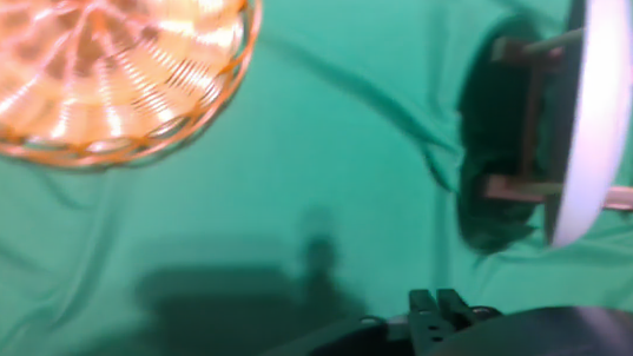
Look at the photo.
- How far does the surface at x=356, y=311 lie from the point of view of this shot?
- 427 millimetres
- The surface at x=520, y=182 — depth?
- 448 millimetres
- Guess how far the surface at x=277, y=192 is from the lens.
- 408 millimetres
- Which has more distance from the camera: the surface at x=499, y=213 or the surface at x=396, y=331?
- The surface at x=499, y=213
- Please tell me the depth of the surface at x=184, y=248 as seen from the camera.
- 392 millimetres
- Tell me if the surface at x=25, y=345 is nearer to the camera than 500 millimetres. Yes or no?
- Yes
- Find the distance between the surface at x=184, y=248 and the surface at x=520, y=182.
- 280 millimetres
